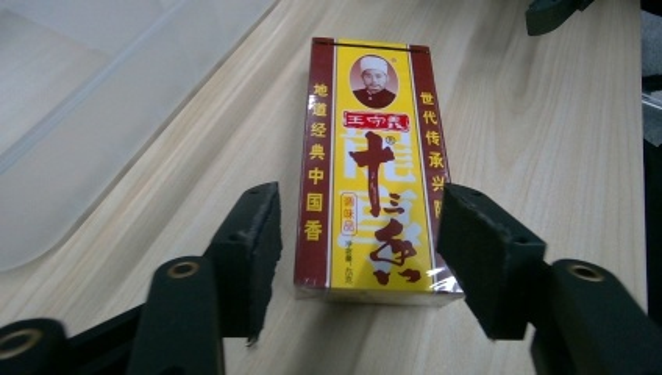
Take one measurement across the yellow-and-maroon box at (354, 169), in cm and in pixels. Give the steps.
Actual span ≈ 5.7 cm
Edges: (303, 166), (448, 177)
Span in pixels = √((448 − 303)² + (177 − 166)²) = 145 px
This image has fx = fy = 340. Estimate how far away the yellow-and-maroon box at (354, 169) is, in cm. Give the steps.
Depth = focal length × actual span / span in pixels = 340 × 5.7 / 145 = 13.4 cm
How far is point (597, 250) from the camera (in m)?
0.150
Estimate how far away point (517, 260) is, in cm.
6.6
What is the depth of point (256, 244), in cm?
7.3
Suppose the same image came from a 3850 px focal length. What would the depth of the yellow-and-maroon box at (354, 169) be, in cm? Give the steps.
Depth = focal length × actual span / span in pixels = 3850 × 5.7 / 145 = 151.3 cm
